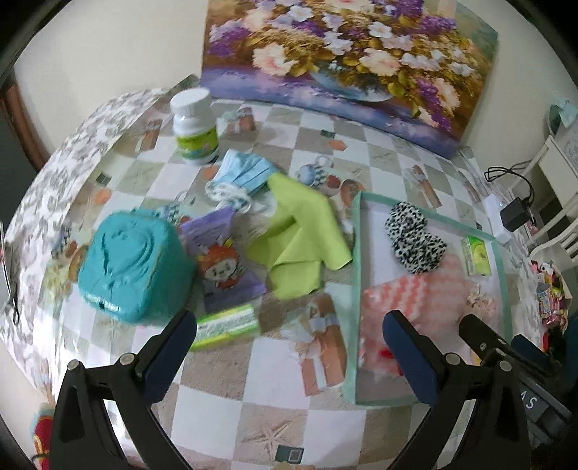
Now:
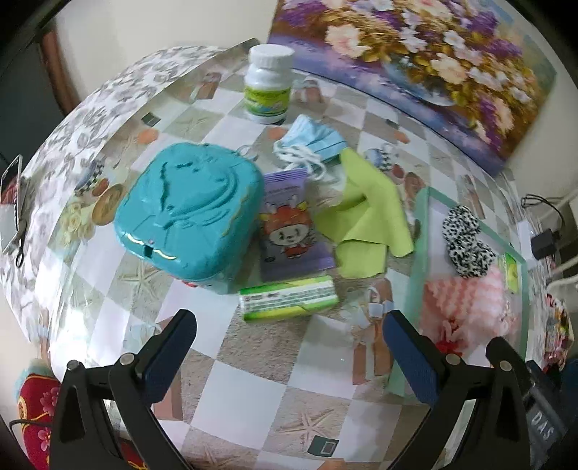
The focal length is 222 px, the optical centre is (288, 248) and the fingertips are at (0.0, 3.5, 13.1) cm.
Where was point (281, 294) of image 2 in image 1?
[216, 323]
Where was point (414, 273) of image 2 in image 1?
[354, 281]
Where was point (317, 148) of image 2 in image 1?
[243, 181]
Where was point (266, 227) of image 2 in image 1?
[201, 267]
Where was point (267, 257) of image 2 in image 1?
[206, 293]
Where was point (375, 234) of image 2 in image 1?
[306, 253]
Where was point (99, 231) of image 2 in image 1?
[75, 288]
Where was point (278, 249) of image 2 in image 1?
[213, 284]
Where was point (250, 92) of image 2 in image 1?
[179, 140]
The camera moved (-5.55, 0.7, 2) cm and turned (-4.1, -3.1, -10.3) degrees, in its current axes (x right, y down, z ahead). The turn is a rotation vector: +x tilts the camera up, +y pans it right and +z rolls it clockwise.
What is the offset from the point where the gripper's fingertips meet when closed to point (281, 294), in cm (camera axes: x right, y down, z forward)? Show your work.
In image 1: (216, 323)
Lens distortion: too large to triangulate
Depth by eye ≈ 14.1 cm
Right of the camera = (x - centre x) · depth / focal length = (281 - 288) · 14.1 / 222 = -0.4 cm
Down from the camera = (y - centre y) · depth / focal length = (294 - 248) · 14.1 / 222 = 2.9 cm
Offset = (right, down, depth) - fingertips = (-0.4, 2.9, 14.1) - (0.0, 3.5, 13.1) = (-0.4, -0.6, 1.0) cm
Between the fingers? maybe
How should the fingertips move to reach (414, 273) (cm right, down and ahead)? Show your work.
In image 1: (354, 281)
Lens distortion: too large to triangulate
Depth by eye ≈ 20.2 cm
Right of the camera ≈ 13.1 cm
Down from the camera ≈ 2.5 cm
Offset = (right, down, depth) - fingertips = (13.1, 2.5, 20.2) - (0.0, 3.5, 13.1) = (13.1, -1.0, 7.1) cm
Between the fingers? no
